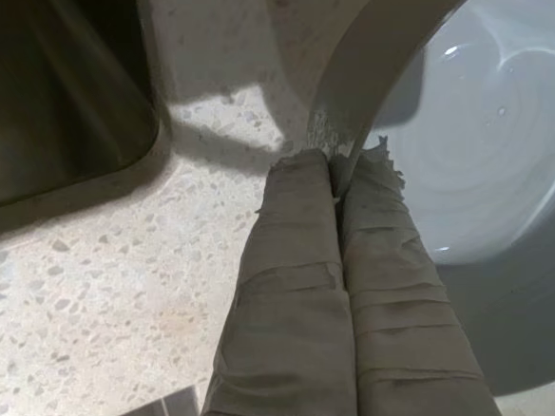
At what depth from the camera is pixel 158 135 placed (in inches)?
7.16

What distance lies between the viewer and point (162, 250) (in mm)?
203

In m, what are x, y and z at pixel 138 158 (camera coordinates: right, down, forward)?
(-0.041, -0.015, 0.182)

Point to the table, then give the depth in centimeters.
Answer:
(40,294), 18.8 centimeters

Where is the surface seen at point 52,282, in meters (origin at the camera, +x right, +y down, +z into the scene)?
(-0.069, 0.023, 0.188)

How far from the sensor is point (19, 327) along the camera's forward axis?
191 mm

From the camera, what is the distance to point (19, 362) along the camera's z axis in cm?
19.9

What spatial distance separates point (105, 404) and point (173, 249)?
7.1cm

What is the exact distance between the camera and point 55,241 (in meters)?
0.18

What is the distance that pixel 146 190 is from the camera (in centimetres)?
18.8

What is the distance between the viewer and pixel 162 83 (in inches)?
6.99

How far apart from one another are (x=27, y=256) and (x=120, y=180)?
0.115 ft

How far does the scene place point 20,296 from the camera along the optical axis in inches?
7.30
